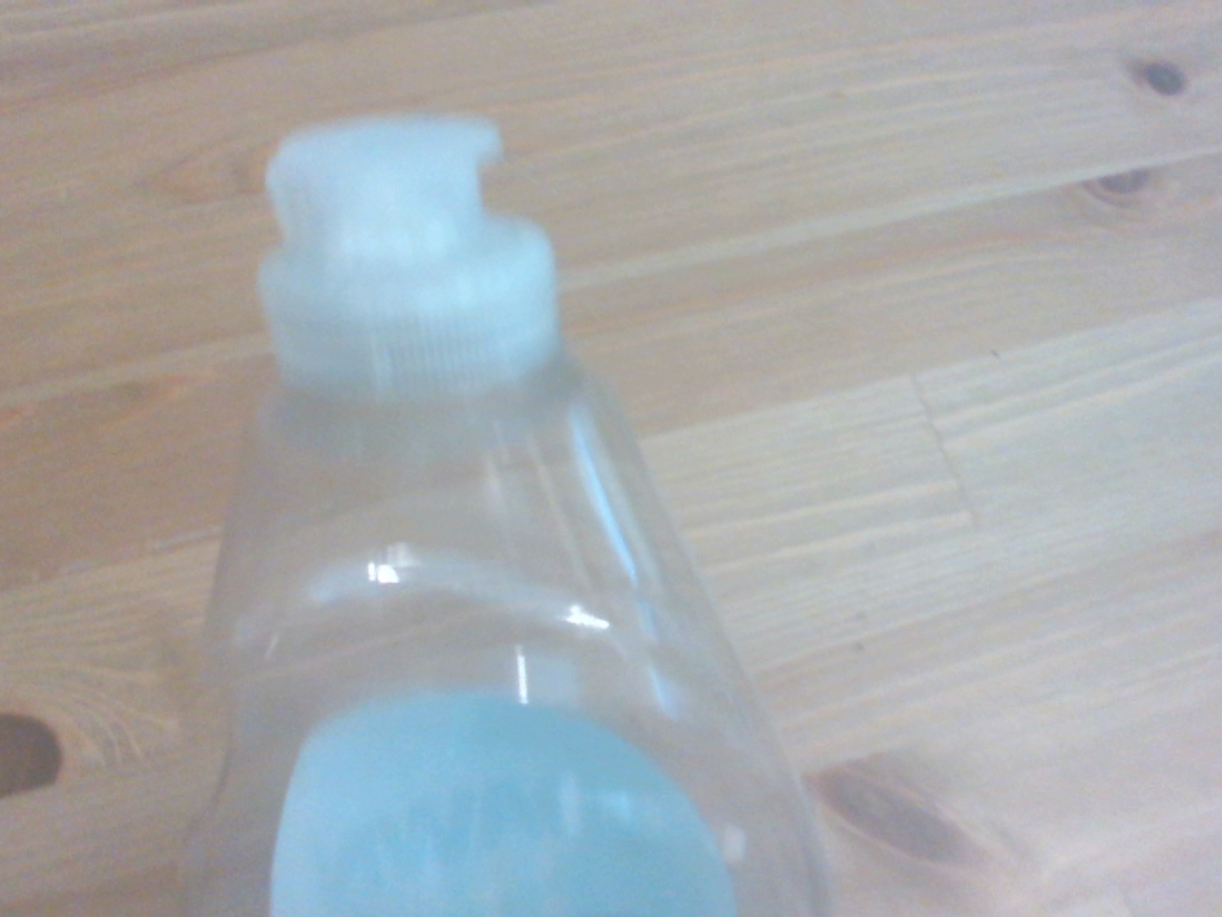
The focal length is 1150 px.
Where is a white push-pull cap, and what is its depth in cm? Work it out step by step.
Position in the image: (405, 291)
Edge pixels: (263, 266), (548, 248)
Apparent span = √((548 − 263)² + (266 − 248)²) = 286 px
True span ≈ 7.8 cm
Distance from the camera = focal length × true span / apparent span = 1150 × 7.8 / 286 = 31.4 cm
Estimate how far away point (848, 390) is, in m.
0.325
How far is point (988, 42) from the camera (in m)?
0.373
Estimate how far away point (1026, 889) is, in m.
0.285
